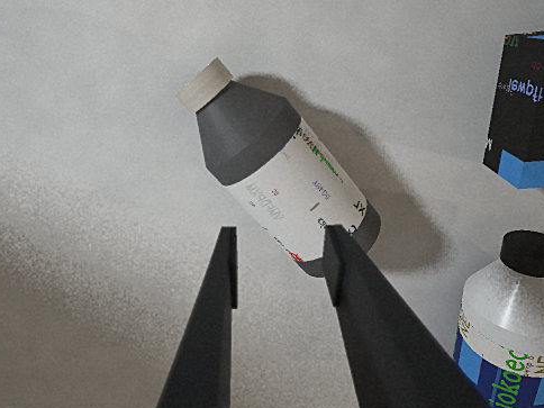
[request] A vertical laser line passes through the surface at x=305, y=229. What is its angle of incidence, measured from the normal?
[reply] 6°.
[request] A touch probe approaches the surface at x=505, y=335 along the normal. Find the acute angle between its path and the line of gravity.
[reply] 42°.
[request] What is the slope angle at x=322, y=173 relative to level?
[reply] 48°.
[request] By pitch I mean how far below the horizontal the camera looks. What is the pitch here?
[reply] 61°.
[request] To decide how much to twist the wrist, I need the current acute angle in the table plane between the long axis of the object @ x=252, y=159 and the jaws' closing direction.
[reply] 51°.
